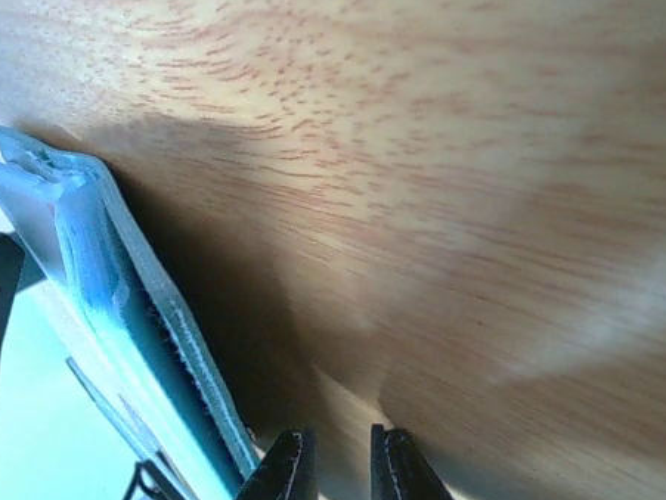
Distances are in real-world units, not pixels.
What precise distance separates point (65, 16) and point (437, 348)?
0.278 feet

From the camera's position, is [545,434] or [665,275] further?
[545,434]

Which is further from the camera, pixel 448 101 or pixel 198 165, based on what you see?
pixel 198 165

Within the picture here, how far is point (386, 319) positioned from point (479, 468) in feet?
0.083

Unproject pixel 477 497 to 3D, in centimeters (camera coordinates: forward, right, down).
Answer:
(8.5, 2.1, 3.7)

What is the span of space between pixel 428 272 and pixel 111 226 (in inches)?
3.36

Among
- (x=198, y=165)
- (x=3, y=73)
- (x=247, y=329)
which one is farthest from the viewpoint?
(x=3, y=73)

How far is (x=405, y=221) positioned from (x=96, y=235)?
0.085 metres

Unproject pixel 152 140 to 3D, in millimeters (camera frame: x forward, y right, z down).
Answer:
(102, -32, -19)

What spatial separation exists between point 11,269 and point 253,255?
0.405 feet

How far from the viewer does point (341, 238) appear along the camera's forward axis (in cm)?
7.3

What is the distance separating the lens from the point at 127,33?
0.086 m

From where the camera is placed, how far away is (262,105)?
7.0 cm

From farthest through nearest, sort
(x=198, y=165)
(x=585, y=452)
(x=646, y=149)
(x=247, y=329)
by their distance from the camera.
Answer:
(x=247, y=329)
(x=198, y=165)
(x=585, y=452)
(x=646, y=149)

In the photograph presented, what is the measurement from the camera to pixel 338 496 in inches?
5.60

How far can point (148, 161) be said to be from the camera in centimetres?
11.0

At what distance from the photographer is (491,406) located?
6.8 centimetres

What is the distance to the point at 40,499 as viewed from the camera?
0.773m

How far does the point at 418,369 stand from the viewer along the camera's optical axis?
0.252ft

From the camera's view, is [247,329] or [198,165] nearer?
[198,165]

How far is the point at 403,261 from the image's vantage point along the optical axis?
2.58 inches

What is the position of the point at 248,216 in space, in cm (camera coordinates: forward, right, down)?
(9.0, -1.3, -0.5)
